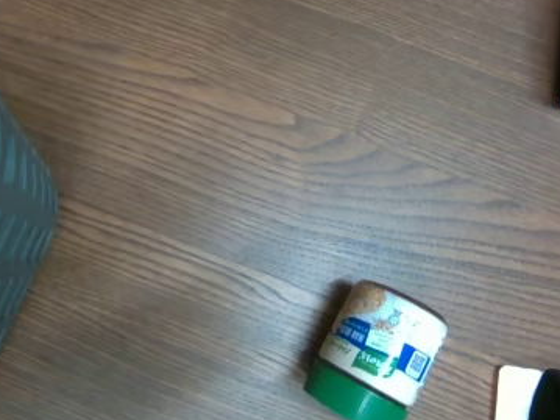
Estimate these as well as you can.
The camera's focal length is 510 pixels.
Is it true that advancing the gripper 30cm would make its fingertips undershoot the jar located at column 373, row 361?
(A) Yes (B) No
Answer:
(B) No
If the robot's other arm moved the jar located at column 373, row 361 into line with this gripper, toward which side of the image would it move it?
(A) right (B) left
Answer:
(B) left
